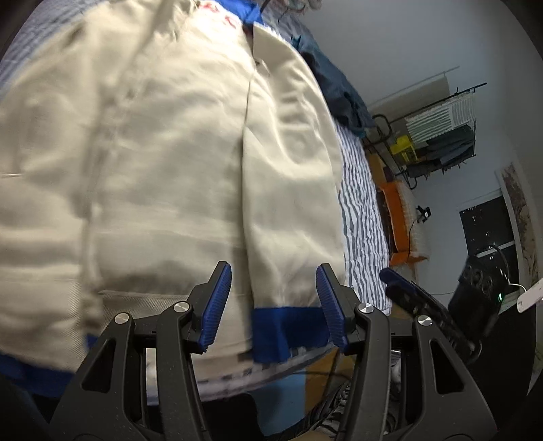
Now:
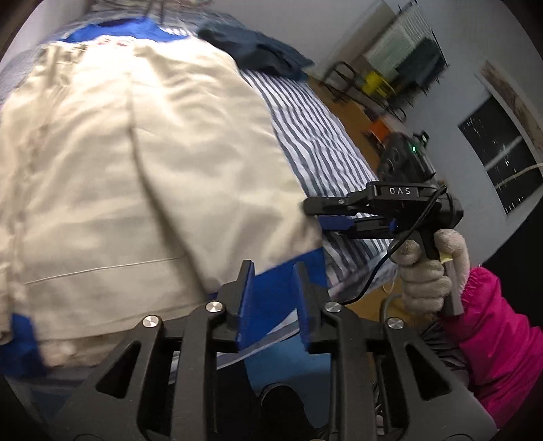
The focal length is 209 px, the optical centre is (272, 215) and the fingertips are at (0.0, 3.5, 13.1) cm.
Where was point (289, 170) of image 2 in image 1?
[342, 231]
